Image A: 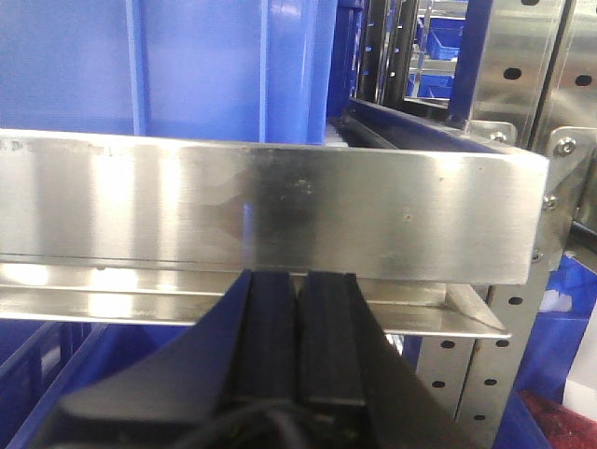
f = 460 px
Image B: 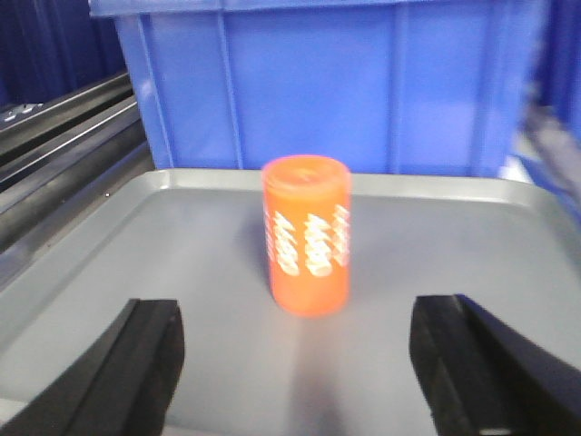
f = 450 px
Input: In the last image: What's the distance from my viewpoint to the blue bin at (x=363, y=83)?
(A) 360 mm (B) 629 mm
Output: (A)
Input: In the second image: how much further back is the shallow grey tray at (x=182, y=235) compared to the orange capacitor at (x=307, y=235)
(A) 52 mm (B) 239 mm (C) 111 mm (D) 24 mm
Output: (C)
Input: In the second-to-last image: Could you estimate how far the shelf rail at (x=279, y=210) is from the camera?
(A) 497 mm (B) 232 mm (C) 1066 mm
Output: (B)
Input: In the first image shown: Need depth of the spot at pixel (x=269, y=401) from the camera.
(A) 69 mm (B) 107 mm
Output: (A)
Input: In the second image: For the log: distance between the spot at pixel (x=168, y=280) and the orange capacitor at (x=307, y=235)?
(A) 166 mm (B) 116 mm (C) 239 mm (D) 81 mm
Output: (B)
